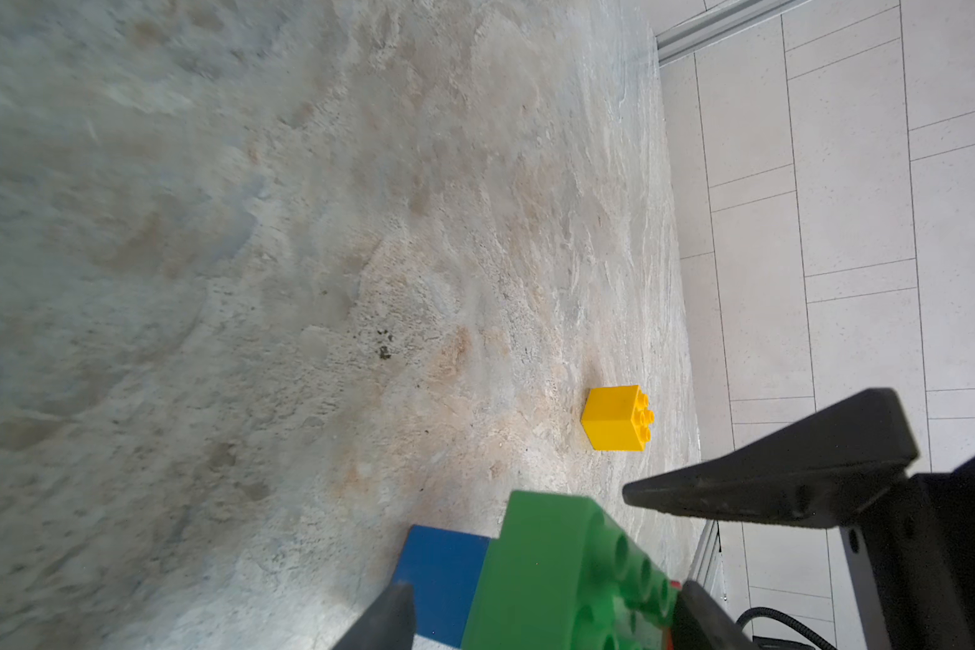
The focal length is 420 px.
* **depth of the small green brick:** 68 mm
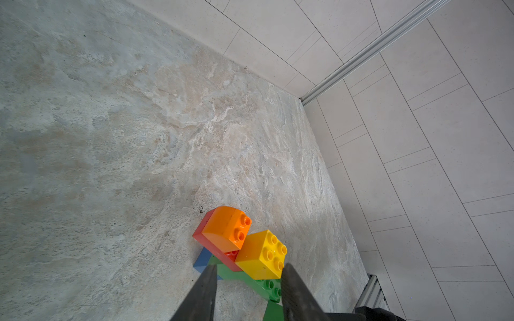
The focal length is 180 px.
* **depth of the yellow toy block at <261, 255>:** 166 mm
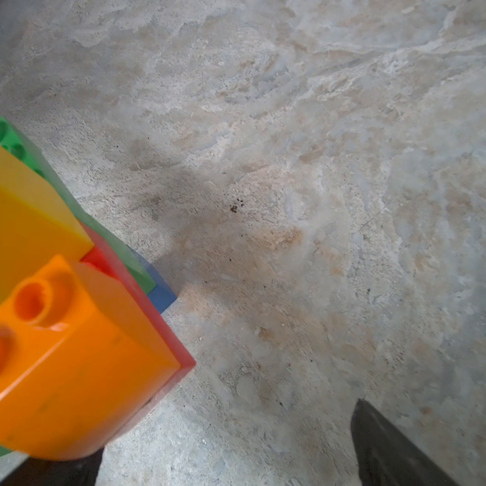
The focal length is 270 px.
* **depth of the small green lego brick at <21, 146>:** 100 mm
